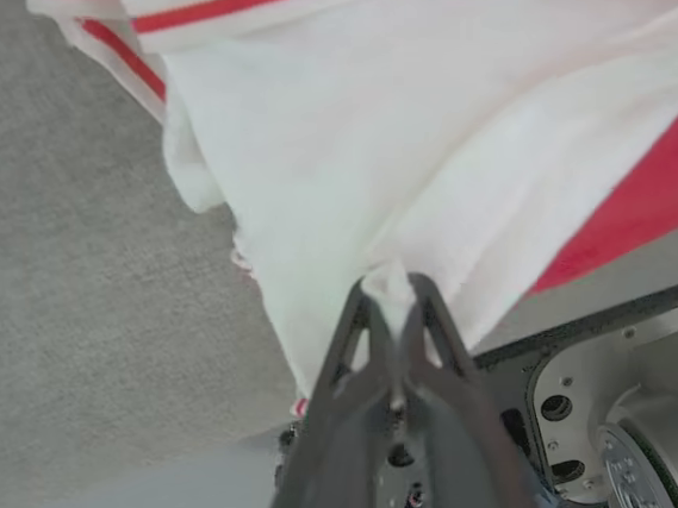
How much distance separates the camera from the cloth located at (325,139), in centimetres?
12.4 cm
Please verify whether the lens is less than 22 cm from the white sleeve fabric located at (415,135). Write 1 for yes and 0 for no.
1
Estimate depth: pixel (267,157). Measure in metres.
0.125 m
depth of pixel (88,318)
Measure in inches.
7.3 in
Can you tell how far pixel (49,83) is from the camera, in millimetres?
145 mm
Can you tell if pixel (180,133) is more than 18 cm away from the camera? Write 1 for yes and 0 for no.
0
